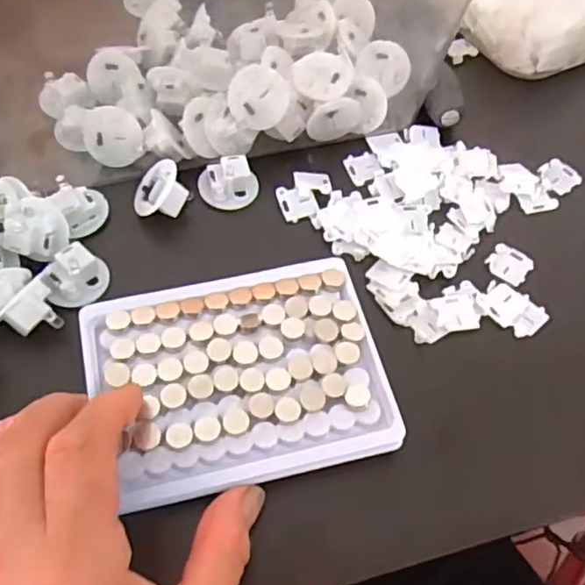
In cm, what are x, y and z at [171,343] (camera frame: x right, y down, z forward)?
(-5.5, 2.3, 28.6)

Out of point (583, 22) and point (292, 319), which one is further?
point (583, 22)

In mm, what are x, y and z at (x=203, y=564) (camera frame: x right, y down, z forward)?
(-32, 97, 221)

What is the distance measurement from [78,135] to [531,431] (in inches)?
11.35

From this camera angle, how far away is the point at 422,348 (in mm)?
306

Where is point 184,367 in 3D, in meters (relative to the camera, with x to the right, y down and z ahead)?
(-0.048, 0.034, 0.278)

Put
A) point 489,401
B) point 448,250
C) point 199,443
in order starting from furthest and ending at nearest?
point 448,250, point 489,401, point 199,443

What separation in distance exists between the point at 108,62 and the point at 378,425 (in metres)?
0.263

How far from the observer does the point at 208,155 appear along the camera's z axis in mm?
357

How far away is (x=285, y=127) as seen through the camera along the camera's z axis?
0.360m

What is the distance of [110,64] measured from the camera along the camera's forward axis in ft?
1.225

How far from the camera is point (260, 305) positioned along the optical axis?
0.977 ft

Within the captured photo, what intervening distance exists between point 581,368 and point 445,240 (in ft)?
0.305

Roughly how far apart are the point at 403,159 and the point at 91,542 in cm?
26.6

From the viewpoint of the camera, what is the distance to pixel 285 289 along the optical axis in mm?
302

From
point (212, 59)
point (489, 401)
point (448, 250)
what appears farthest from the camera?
point (212, 59)

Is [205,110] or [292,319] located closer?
[292,319]

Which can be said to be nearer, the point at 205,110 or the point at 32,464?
the point at 32,464

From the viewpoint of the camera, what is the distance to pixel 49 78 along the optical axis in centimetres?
37.0

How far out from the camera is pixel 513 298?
0.322 metres

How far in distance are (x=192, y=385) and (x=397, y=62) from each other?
0.239 m

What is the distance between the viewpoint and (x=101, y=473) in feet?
0.694

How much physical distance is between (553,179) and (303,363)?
19.7 cm
